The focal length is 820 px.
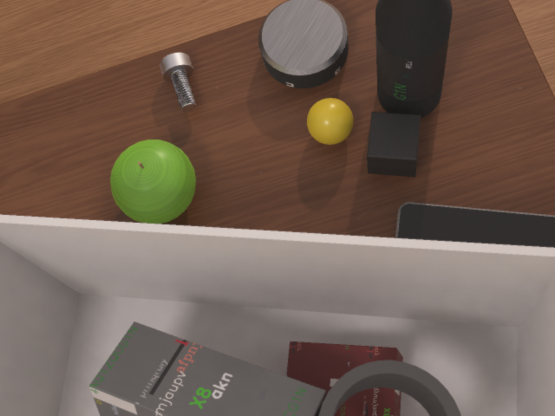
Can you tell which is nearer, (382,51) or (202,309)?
(382,51)

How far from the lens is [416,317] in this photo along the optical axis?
70.2 cm

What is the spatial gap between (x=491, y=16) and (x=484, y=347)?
32.1 cm

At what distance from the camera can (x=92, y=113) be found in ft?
2.69

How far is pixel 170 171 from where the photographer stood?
715mm

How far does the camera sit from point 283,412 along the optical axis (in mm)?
561

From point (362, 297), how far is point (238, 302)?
121mm

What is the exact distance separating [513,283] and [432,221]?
17.3 centimetres

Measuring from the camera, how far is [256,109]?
2.615 ft

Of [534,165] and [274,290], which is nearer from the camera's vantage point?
[274,290]

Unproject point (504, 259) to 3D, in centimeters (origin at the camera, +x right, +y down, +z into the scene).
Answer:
(14.0, 3.2, 51.1)

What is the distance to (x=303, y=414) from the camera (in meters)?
0.56

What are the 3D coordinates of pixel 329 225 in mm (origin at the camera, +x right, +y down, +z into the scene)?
(47, 16, 749)

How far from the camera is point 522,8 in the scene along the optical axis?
66.40 inches

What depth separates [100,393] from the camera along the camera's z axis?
58.4 cm

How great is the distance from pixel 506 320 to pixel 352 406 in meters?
0.15

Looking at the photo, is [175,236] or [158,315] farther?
[158,315]
